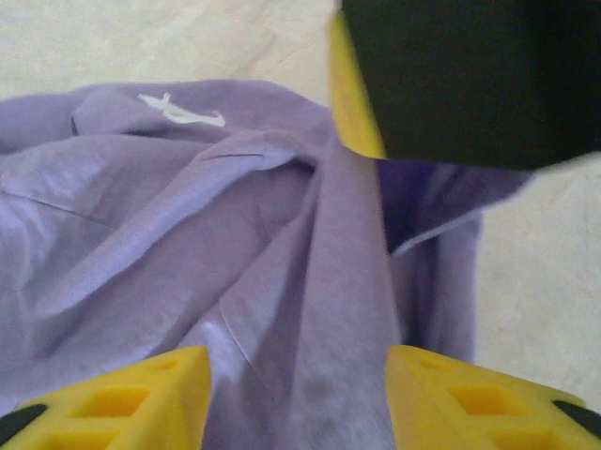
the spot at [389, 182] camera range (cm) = 16
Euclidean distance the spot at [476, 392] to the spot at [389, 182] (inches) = 4
